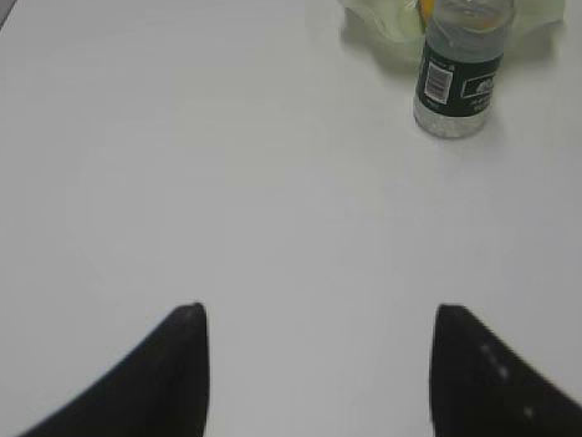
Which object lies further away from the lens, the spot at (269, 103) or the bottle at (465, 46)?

spot at (269, 103)

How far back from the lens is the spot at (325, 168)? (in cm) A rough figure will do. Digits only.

47

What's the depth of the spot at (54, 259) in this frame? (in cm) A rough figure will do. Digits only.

42

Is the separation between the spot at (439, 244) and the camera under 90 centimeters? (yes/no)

Yes

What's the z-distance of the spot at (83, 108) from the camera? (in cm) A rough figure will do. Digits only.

52

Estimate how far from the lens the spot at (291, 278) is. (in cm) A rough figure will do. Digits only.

40

